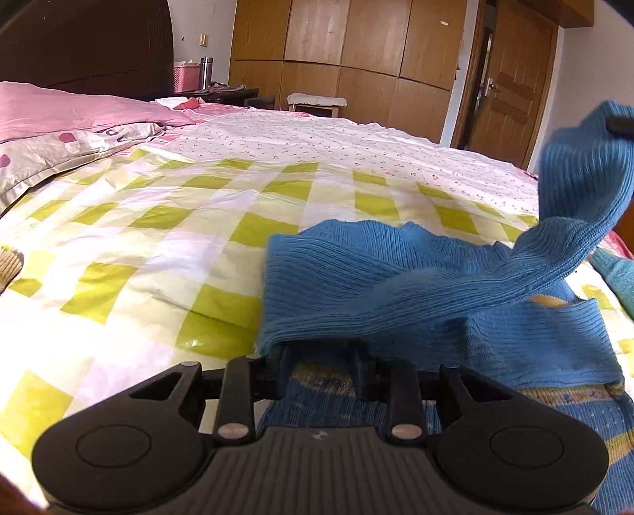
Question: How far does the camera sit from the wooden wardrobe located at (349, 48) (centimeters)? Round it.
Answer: 162 centimeters or so.

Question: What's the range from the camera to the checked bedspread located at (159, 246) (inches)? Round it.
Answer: About 9 inches from the camera.

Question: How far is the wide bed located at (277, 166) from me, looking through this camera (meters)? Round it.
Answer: About 0.46 meters from the camera.

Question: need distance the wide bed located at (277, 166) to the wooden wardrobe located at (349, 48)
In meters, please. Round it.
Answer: My estimate is 1.87 meters.

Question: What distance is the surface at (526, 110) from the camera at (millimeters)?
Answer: Depth: 1970 millimeters.

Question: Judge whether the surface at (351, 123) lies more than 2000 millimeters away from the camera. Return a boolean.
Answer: False

